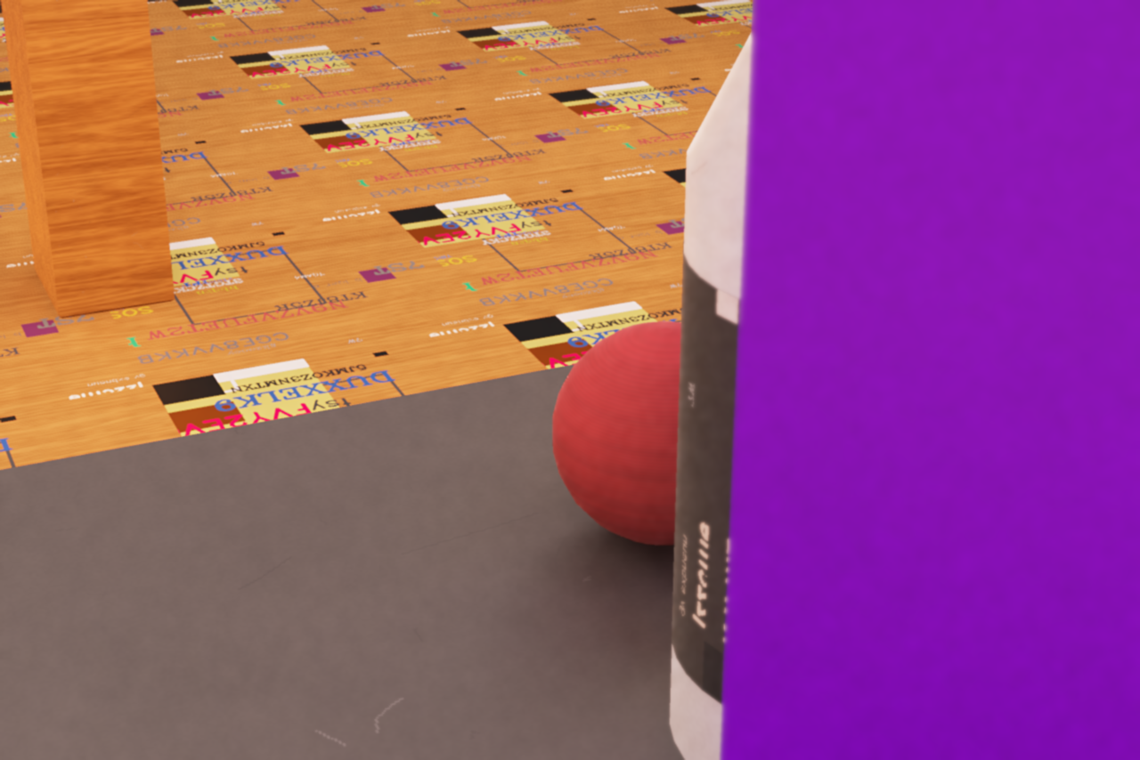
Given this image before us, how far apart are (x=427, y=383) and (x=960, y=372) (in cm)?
189.1

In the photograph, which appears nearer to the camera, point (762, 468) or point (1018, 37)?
point (1018, 37)

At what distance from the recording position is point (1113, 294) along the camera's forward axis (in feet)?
0.492

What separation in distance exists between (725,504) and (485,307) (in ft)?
6.463

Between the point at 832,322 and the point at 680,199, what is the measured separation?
2.404 meters

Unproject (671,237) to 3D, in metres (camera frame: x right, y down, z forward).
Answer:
(0.129, -0.180, 2.432)

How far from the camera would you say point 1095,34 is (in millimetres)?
144

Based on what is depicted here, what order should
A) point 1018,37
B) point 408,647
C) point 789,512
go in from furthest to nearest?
point 408,647 > point 789,512 > point 1018,37

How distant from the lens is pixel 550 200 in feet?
8.374

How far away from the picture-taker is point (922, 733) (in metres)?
0.177

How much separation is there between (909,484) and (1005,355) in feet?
0.053

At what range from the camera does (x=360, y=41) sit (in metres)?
3.258

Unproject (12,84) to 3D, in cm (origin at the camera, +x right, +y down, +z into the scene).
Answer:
(-63.9, -34.0, 221.2)

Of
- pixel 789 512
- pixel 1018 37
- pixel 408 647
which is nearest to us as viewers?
pixel 1018 37

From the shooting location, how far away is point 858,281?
164mm

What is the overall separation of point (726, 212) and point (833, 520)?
0.081 m

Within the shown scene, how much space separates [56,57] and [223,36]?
1.239m

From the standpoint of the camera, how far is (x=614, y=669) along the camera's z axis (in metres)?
0.311

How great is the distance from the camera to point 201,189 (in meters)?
2.590

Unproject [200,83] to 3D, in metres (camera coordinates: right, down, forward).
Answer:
(-0.581, -0.468, 3.034)

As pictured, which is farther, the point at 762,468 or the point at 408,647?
the point at 408,647

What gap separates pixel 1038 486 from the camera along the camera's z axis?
0.525ft

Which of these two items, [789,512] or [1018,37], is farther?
[789,512]
